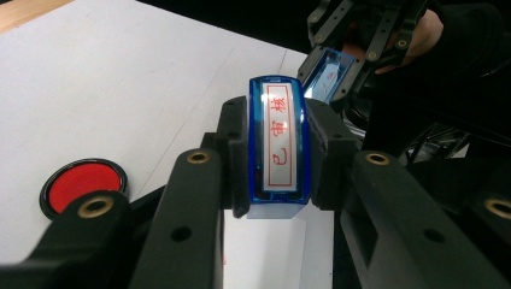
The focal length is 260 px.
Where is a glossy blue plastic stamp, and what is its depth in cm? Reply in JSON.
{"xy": [279, 158], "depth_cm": 9.5}
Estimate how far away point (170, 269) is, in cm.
4.4
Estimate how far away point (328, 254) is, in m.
0.256
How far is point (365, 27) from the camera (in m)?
0.222
